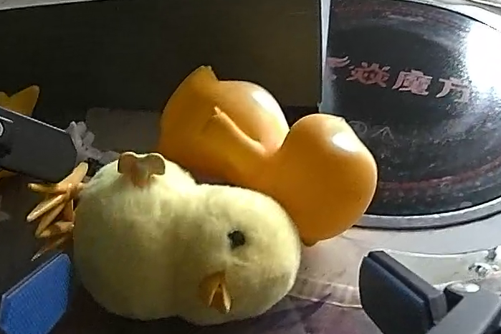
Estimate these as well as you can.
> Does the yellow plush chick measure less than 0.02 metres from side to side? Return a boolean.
false
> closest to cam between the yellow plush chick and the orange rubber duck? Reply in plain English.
Between the yellow plush chick and the orange rubber duck, the lens is nearest to the yellow plush chick.
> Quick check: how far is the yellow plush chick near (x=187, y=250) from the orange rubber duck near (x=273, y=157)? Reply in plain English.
distance from the yellow plush chick to the orange rubber duck is roughly 0.058 metres
